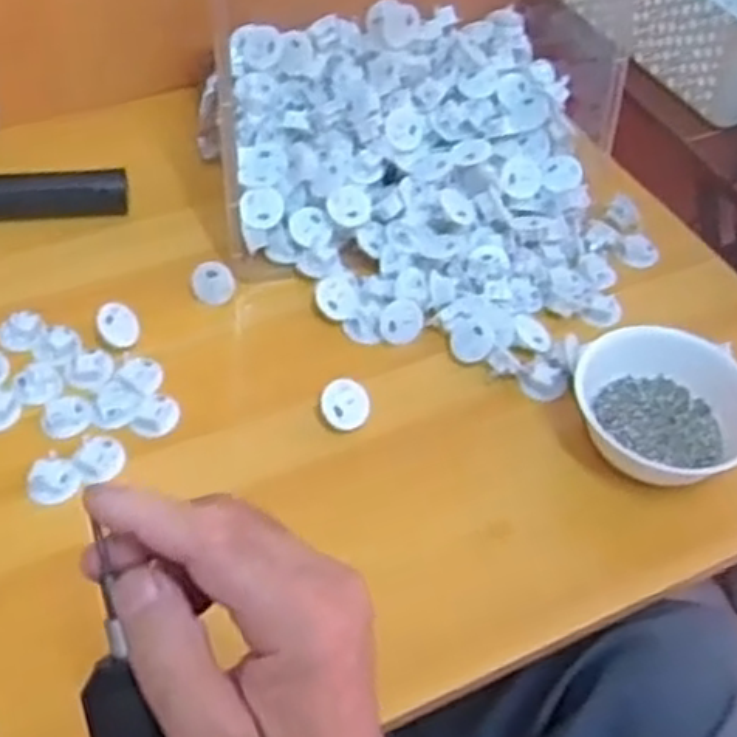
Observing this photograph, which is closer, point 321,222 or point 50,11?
point 321,222

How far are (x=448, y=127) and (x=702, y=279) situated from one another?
234 mm

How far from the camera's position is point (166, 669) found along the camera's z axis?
0.323 m

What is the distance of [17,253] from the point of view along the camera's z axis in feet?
2.555

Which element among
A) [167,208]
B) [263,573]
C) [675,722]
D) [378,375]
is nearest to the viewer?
[263,573]

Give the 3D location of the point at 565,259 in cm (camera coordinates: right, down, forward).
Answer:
(15.2, -8.5, 77.9)

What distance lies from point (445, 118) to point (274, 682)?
55.1 cm

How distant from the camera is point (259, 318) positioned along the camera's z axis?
0.750 m

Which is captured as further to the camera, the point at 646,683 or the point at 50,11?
the point at 50,11

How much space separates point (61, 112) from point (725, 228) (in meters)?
0.642

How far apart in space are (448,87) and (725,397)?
31.3 cm

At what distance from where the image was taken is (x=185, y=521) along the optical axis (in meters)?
0.330

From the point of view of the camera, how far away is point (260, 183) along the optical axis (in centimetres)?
74.9

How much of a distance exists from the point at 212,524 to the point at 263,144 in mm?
481

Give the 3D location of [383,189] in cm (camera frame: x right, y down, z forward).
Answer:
(1.1, -13.8, 77.0)

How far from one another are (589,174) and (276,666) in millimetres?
572

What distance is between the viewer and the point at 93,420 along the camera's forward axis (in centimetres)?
65.4

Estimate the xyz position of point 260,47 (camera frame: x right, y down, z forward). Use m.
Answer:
(-0.081, -0.243, 0.743)

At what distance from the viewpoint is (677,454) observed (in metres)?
0.664

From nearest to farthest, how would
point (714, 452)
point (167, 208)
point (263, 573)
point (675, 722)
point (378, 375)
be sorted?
1. point (263, 573)
2. point (675, 722)
3. point (714, 452)
4. point (378, 375)
5. point (167, 208)

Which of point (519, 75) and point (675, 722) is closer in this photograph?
point (675, 722)

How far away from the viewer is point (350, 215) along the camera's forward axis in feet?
2.416

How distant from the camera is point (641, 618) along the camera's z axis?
0.628 m
